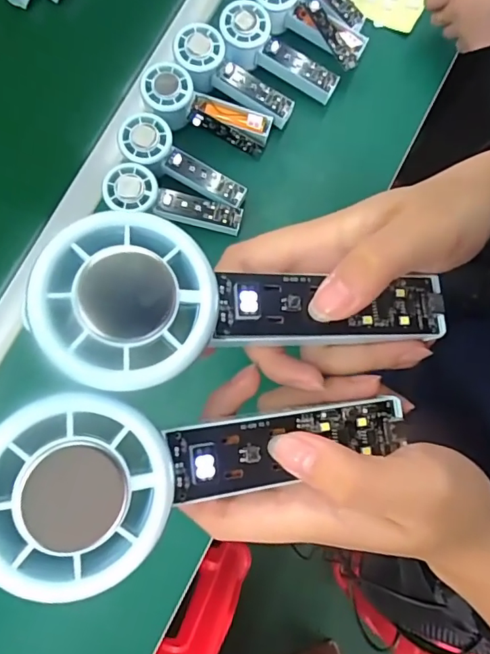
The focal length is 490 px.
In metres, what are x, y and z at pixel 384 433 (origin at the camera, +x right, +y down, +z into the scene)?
(0.056, 0.042, 0.200)

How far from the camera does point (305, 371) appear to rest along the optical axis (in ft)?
0.669

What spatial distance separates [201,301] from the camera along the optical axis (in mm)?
164

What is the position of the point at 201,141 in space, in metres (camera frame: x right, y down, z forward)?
(-0.049, -0.215, 0.556)

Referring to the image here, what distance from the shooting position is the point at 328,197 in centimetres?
59.4

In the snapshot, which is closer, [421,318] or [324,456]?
[324,456]

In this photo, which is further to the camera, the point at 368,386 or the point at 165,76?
the point at 165,76

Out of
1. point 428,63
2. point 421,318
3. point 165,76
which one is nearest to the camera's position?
point 421,318

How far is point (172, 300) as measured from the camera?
16.0 centimetres

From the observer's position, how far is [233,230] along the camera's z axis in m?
0.549

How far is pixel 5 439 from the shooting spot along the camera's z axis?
0.149 meters

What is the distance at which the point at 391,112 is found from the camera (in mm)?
677

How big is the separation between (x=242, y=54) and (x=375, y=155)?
0.906 ft

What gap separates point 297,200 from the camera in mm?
588

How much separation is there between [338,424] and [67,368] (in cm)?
10.3

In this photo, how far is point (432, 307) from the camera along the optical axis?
0.198 meters

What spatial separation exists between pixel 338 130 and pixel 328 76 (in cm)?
11.6

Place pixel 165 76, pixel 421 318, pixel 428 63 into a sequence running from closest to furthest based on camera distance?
pixel 421 318 < pixel 165 76 < pixel 428 63

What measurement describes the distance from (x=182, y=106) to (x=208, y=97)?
37 millimetres

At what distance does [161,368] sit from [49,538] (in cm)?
5.6

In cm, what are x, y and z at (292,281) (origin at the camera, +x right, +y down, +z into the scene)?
(1.8, -1.8, 18.9)

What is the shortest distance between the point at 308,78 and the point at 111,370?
0.519 m
